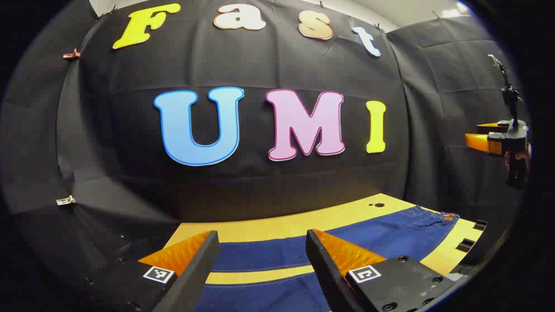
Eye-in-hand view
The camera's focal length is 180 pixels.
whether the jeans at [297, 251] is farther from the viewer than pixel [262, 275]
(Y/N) Y
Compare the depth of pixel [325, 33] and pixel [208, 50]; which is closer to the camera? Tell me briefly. Pixel [208, 50], I think.
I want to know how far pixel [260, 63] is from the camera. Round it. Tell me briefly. 26 in.
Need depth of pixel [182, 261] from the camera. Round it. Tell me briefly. It's roughly 3 in from the lens.
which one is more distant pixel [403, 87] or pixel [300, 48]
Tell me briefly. Pixel [403, 87] lies farther out.
